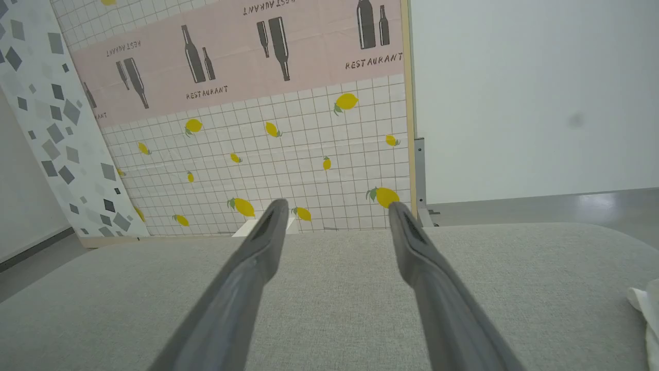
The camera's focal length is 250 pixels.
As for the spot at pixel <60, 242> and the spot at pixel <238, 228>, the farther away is the spot at pixel <60, 242>.
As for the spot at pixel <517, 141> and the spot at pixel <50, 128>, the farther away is the spot at pixel <50, 128>.
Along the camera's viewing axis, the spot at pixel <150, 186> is 1.129 metres out.
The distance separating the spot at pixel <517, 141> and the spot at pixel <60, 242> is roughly 2.613 metres.
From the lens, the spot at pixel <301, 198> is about 0.999 metres away.
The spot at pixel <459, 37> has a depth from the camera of 0.861 metres.
